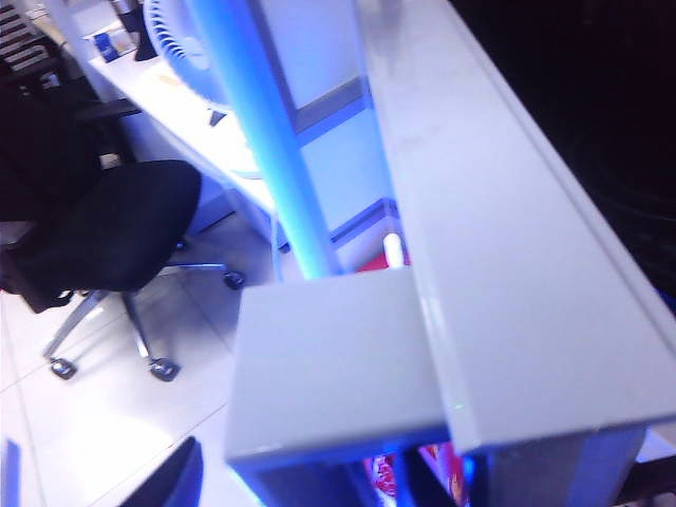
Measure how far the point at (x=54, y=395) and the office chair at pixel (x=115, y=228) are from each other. 0.58 m.
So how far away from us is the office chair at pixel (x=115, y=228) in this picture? 1.14 m.
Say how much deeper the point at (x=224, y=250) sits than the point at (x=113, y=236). 0.50 m.
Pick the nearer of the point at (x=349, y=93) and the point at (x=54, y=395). The point at (x=349, y=93).
